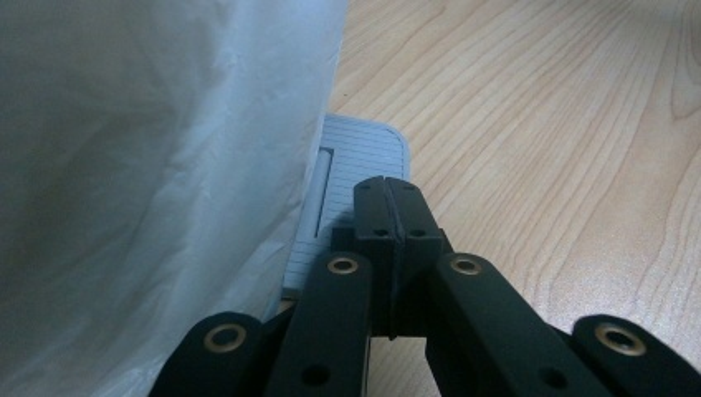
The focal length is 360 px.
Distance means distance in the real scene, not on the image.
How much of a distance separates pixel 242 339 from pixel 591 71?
7.93 inches

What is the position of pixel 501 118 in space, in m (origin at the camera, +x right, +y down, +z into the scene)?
(0.068, -0.036, 0.160)

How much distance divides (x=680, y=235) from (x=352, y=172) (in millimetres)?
116

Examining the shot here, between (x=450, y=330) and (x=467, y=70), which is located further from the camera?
(x=467, y=70)

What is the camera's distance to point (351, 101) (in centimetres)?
17.0

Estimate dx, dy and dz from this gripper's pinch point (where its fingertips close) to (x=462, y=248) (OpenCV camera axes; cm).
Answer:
(2.9, 1.0, 1.0)

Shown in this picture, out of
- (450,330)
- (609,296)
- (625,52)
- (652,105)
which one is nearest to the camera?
(450,330)

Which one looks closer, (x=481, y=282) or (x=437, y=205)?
(x=481, y=282)

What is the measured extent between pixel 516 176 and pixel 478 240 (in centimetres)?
3.5

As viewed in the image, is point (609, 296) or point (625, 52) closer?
point (609, 296)

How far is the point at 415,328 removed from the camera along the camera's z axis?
8.2cm

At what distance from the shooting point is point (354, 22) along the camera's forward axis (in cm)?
20.9

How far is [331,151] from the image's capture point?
0.137 m

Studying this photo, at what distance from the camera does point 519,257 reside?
0.399 ft

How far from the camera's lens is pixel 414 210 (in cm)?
8.8

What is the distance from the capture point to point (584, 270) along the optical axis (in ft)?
0.387

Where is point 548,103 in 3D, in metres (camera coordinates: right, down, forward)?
(0.091, -0.044, 0.165)

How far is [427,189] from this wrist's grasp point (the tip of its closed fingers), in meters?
0.034

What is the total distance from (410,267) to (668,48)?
0.209 m

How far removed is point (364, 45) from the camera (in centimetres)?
19.6

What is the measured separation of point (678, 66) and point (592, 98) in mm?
54

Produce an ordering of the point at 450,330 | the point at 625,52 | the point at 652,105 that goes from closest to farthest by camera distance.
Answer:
the point at 450,330 → the point at 652,105 → the point at 625,52

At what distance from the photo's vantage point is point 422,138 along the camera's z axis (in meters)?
0.155

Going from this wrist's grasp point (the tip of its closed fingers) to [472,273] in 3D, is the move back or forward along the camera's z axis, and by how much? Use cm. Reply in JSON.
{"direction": "back", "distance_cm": 4.5}

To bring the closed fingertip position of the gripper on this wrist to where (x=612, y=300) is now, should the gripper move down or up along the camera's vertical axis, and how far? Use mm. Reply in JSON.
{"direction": "down", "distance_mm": 25}

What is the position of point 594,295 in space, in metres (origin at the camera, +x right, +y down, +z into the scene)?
(0.077, 0.031, 0.113)

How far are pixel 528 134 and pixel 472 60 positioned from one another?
0.055m
